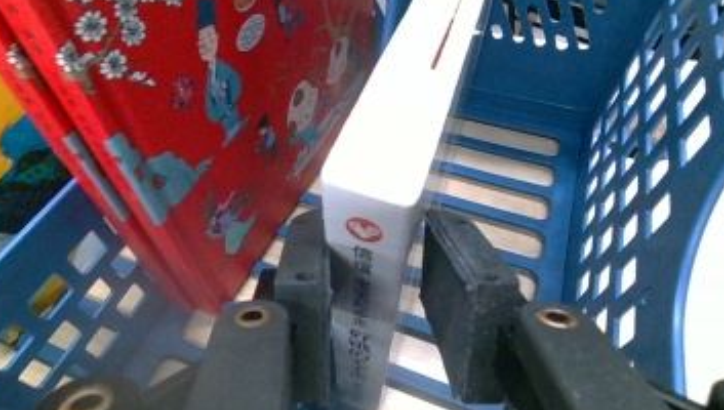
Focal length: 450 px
If I'm looking through this camera, how far away is the red book seen at <202, 107>? Answer: 14.0 cm
If I'm looking through this camera, how far away is the spot at pixel <288, 91>? Answer: 18.9 cm
If I'm looking through this camera, how far away is the spot at pixel <628, 15>? Answer: 21.2 cm
If I'm looking through this camera, how far away is the spot at pixel <259, 242>? Answer: 20.5 cm
If I'm looking through this camera, how far away is the spot at pixel <124, 9>? Answer: 10.4 cm
If I'm looking through this camera, how far away is the spot at pixel <599, 21>? Answer: 21.9 cm
